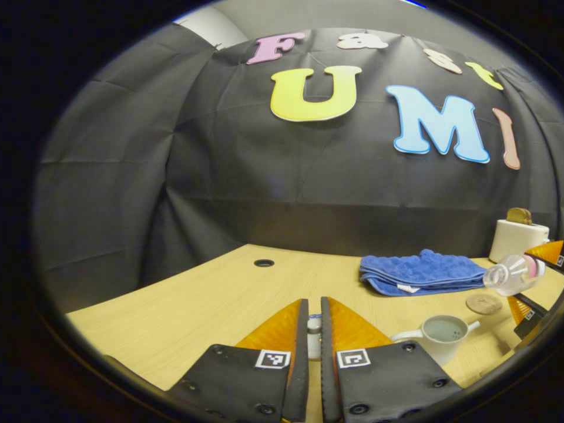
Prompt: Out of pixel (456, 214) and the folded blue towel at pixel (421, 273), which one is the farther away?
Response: pixel (456, 214)

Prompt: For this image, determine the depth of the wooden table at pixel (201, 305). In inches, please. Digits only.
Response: 10.4

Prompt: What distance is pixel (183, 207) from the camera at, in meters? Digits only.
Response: 0.677

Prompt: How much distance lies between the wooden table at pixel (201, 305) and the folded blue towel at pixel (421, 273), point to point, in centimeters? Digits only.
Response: 45.8

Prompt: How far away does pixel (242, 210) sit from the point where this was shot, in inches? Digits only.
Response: 25.6

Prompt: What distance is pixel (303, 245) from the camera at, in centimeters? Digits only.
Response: 61.1

